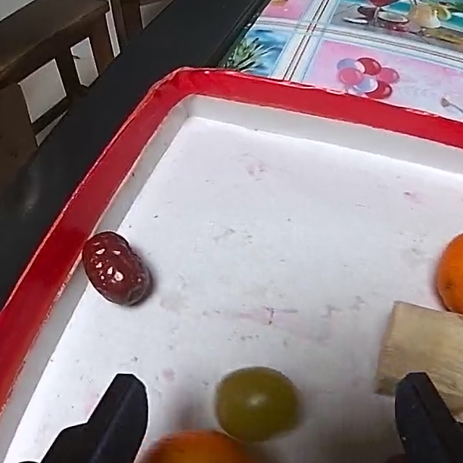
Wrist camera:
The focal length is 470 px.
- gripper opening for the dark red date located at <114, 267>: 0.020 metres
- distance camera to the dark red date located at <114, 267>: 0.166 metres
